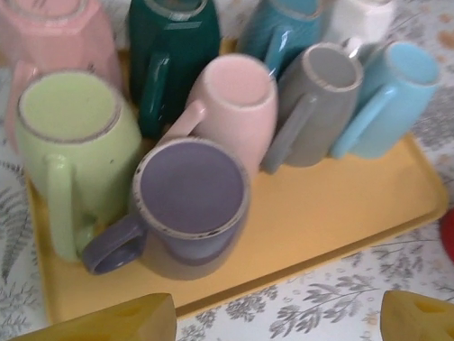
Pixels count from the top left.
**Should a hand pushing the purple mug at <190, 198> toward the gripper rest on its right side, camera's view?
(A) no
(B) yes**
A

**For the purple mug at <190, 198> to switch to the other side of the gripper, must it move left or right in the camera's view?
(A) left
(B) right**
B

